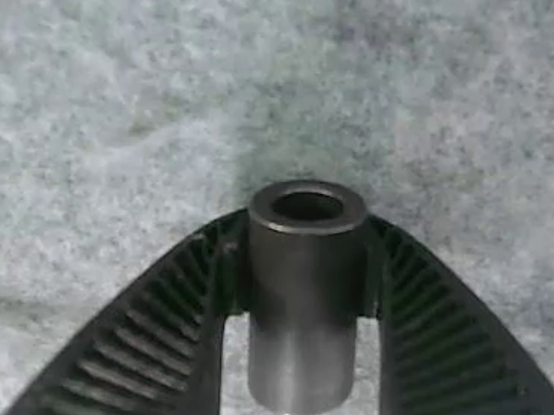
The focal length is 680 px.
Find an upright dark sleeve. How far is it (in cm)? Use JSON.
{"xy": [306, 310], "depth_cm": 10.7}
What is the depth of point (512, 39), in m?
0.110
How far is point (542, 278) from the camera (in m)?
0.125
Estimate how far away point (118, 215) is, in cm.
12.4
